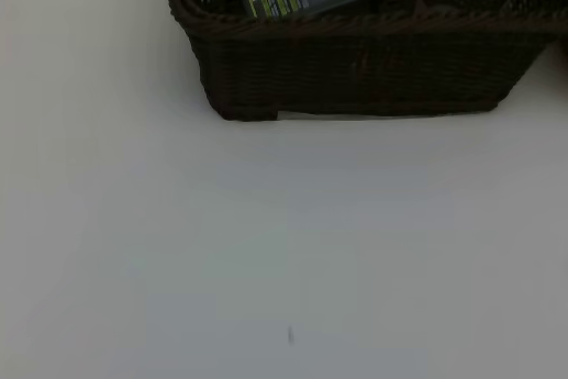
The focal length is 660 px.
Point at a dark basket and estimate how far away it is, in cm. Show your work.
Location: (359, 68)
Opposite edges: (197, 59), (535, 59)
Size in pixels = 535 - 197 = 338 px
Physical size: about 24.8 cm
Depth = focal length * physical size / size in pixels = 660 * 24.8 / 338 = 48.4 cm
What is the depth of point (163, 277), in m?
0.44
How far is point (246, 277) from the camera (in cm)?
44.6
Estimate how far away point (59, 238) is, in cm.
46.0
